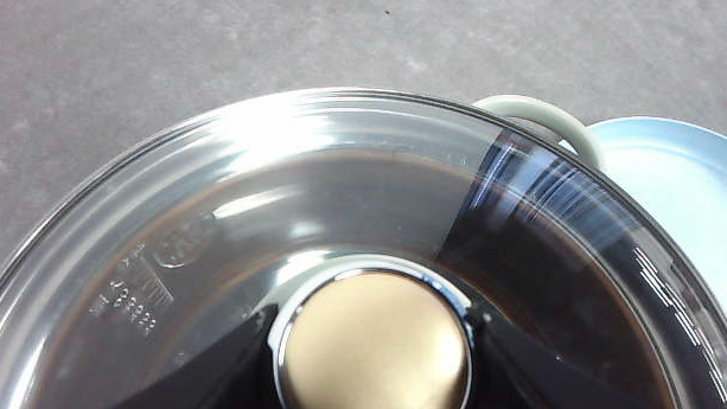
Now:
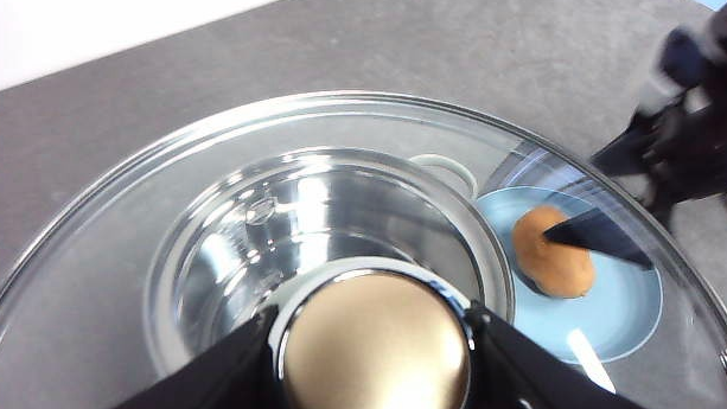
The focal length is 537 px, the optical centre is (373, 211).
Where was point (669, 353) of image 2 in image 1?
out of view
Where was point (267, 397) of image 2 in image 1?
on the gripper
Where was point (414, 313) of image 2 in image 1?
moved
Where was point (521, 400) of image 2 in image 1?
on the gripper
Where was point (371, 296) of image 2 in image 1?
moved
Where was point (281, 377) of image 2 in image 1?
moved
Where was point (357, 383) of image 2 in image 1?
moved
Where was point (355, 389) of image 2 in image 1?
moved
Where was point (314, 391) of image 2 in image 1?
moved
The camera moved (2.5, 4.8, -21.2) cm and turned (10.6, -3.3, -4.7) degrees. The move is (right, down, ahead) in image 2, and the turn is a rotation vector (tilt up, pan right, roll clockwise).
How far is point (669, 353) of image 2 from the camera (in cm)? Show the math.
Same point in image 1: out of view, so can't triangulate
Depth by eye: about 48.8 cm
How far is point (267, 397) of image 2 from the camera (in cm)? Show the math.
Same point in image 1: it moves with the camera, so can't triangulate
Depth by eye: about 11.1 cm
